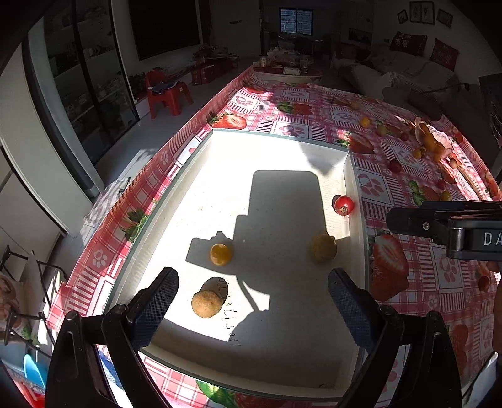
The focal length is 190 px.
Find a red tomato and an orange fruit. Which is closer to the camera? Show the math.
Red tomato: at (344, 205), depth ≈ 19.4 cm
Orange fruit: at (221, 254), depth ≈ 16.8 cm
Depths: 16.8 < 19.4
Closer to the camera: orange fruit
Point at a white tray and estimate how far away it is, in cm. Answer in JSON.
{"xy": [350, 176], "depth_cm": 22.1}
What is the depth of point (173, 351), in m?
0.12
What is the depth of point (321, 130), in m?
0.33
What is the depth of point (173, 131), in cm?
150.7
